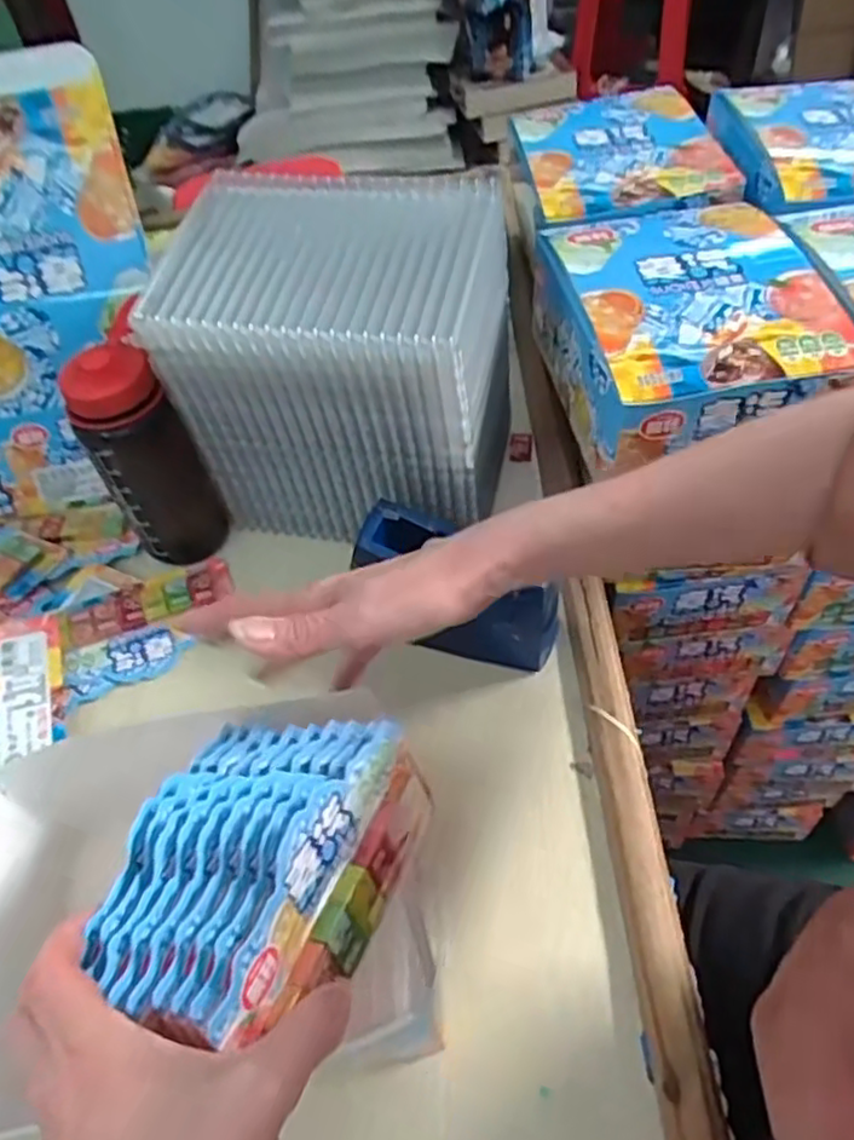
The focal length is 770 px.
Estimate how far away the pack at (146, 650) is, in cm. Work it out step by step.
Endpoints: (62, 667), (233, 589)
True span ≈ 13.6 cm
Span in the image = √((233 − 62)² + (667 − 589)²) = 188 px
Distance = focal length × true span / span in the image = 770 × 13.6 / 188 = 55.7 cm
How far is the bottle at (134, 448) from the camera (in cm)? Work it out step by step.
Endpoints: (96, 344), (195, 564)
True span ≈ 16.8 cm
Span in the image = √((195 − 96)² + (564 − 344)²) = 241 px
Distance = focal length × true span / span in the image = 770 × 16.8 / 241 = 53.7 cm
